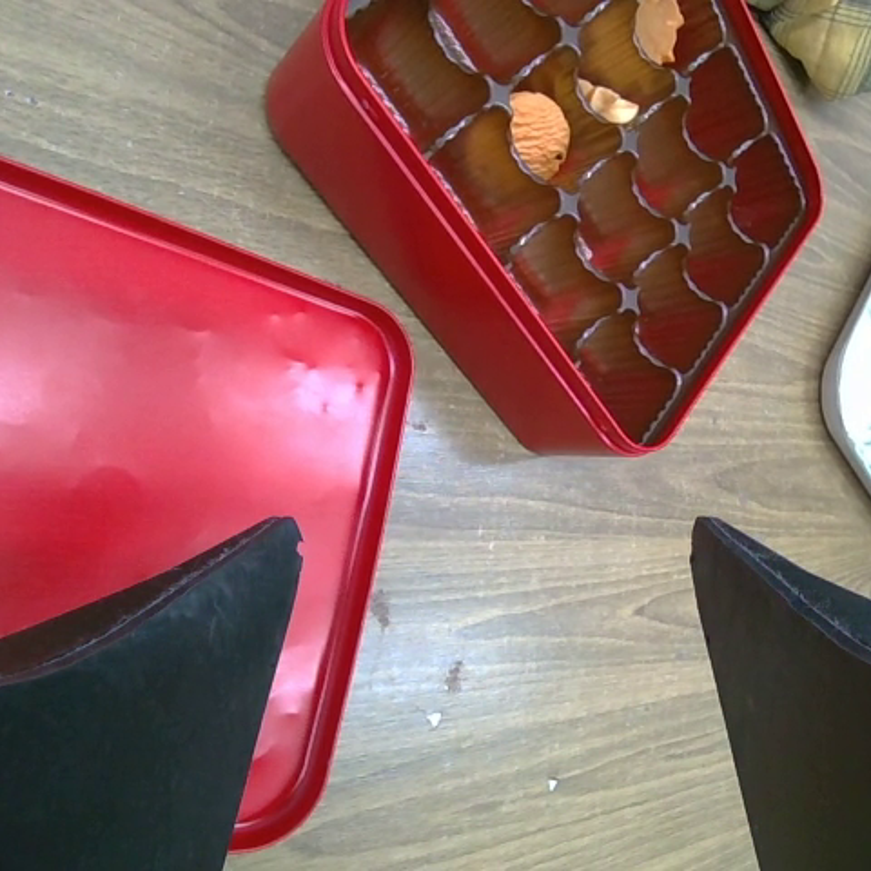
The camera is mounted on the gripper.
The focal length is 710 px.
In the camera's image, would moving the gridded insert seen at [637, 253] straight to the left head it toward the red lid seen at [149, 389]? -> yes
Going by the picture, should the plaid cloth seen at [855, 46] be shifted right or left to make it less off-centre? -> left
If the gridded insert seen at [637, 253] were moved across to the opposite side of the gripper, which way would it go in the image, left or right? -> left
With x increasing rightward, is the step dx from the plaid cloth seen at [855, 46] to the image centre positive? -> no
